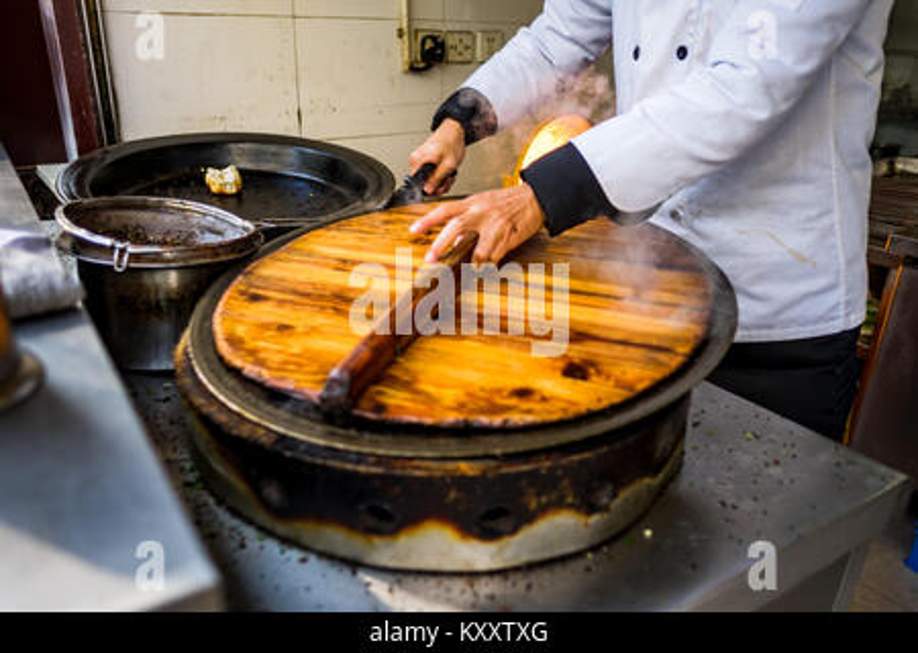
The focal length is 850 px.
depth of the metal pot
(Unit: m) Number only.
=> 1.218
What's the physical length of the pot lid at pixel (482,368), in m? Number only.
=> 0.690
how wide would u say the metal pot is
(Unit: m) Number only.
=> 0.247
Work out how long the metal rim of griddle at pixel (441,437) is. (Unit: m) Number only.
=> 0.573
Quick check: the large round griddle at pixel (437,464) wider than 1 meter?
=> no
